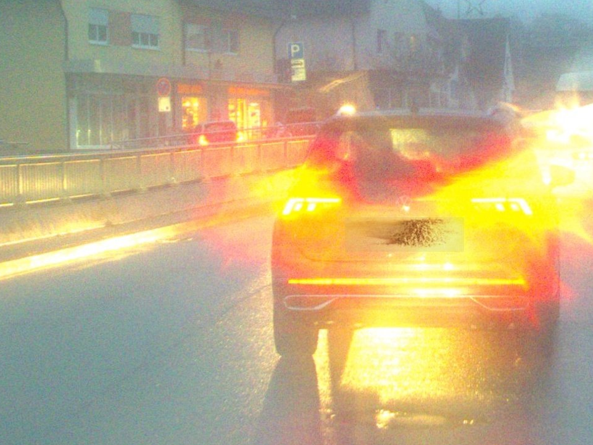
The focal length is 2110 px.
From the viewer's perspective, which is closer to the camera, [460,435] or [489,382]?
[460,435]

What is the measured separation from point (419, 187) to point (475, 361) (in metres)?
1.08

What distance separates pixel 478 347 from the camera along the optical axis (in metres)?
12.6

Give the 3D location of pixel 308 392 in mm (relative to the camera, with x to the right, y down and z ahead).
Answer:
(73, 1004, 12577)

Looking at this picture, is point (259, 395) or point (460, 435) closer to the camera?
point (460, 435)

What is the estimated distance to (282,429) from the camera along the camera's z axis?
425 inches

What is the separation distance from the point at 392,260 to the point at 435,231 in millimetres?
312

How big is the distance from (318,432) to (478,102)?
265 centimetres

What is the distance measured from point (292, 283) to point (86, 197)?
16.1m

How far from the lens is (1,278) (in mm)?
21047

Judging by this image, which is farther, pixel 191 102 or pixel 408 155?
pixel 191 102

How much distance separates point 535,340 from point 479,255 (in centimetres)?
61

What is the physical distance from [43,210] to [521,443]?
16912mm

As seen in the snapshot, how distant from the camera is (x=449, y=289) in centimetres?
1254

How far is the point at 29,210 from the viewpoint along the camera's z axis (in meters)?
26.0

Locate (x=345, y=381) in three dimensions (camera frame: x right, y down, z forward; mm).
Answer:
(291, 938, 12627)

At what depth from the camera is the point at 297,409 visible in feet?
39.5

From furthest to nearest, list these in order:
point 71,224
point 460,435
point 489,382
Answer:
point 71,224 > point 489,382 > point 460,435

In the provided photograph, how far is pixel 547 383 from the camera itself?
12.6 m

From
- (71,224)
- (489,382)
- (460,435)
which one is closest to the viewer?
(460,435)

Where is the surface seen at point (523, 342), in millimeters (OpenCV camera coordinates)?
(1345, 705, 12502)

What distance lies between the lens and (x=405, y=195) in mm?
12649

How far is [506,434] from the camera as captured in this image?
10.5 metres
